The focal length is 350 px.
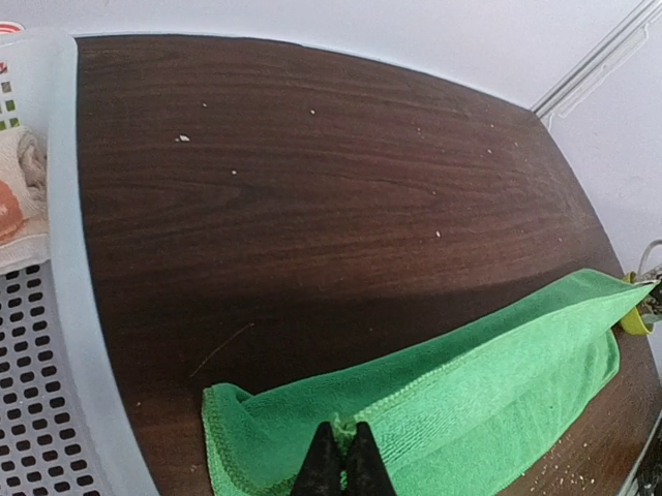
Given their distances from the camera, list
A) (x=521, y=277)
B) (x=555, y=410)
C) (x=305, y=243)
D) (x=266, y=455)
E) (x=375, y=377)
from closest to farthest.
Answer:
(x=266, y=455)
(x=375, y=377)
(x=305, y=243)
(x=555, y=410)
(x=521, y=277)

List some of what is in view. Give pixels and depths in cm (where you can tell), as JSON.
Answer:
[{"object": "white perforated plastic basket", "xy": [62, 310], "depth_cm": 9.0}, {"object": "plain bright green cloth towel", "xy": [465, 382]}]

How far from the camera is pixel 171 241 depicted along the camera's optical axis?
0.727 ft

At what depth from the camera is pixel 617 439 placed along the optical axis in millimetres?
336

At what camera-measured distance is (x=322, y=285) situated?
0.257 m

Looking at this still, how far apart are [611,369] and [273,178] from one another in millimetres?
508

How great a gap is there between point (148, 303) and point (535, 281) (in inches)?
15.87

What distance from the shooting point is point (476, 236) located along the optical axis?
36.2 centimetres

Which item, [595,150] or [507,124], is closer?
[507,124]

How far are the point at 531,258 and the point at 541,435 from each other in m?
0.215

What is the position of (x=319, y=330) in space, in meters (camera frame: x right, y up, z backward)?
(-0.014, -0.050, -0.241)

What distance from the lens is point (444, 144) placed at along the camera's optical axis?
1.364 feet

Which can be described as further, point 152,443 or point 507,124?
point 507,124

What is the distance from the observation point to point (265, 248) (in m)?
0.250

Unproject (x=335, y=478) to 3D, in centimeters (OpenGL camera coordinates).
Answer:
(-0.1, -4.8, -6.6)

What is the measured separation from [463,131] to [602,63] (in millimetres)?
487

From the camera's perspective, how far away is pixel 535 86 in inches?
24.35

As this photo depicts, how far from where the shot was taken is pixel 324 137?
1.074ft
